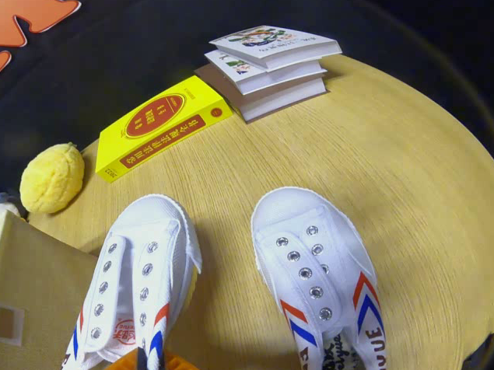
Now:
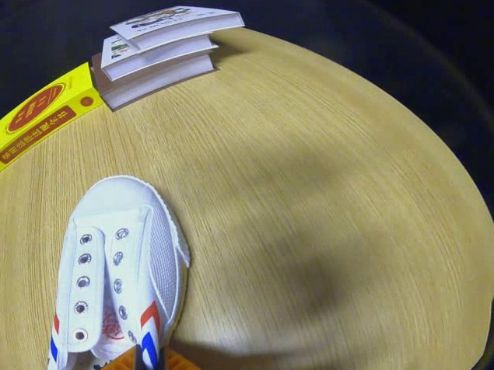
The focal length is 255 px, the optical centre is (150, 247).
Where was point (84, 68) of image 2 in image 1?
[196, 80]
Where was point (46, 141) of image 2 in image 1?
[175, 147]
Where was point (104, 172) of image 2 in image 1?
[262, 177]
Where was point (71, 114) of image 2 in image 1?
[201, 123]
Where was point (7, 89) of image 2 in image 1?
[106, 99]
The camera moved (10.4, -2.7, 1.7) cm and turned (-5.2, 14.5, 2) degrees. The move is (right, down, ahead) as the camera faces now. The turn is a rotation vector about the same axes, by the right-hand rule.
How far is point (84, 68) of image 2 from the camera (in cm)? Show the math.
In image 1: (196, 80)
Lens distortion: too large to triangulate
Depth ≈ 35.5 cm
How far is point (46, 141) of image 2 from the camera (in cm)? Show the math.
In image 1: (175, 147)
Lens distortion: too large to triangulate
Depth ≈ 35.1 cm
